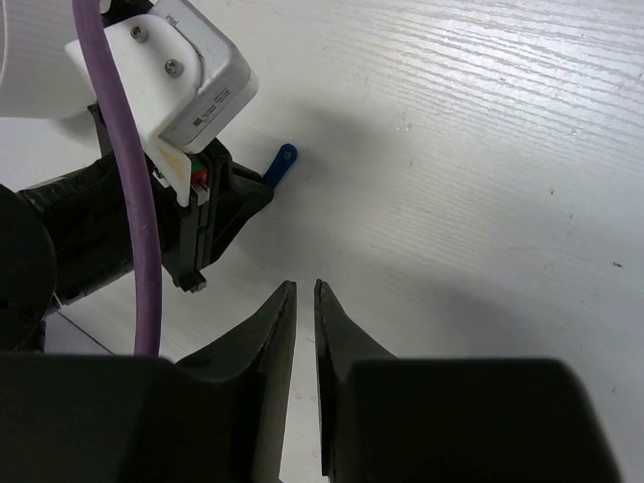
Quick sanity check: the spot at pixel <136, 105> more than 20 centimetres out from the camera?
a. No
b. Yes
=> a. No
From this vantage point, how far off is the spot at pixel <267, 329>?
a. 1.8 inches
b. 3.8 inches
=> b. 3.8 inches
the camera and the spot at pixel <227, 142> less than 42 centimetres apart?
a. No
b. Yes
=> b. Yes
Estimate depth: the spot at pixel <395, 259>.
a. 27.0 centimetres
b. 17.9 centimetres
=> a. 27.0 centimetres
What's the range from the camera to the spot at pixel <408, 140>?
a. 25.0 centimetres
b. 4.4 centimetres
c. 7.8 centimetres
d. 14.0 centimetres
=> a. 25.0 centimetres
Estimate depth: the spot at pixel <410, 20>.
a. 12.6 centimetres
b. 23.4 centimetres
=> b. 23.4 centimetres
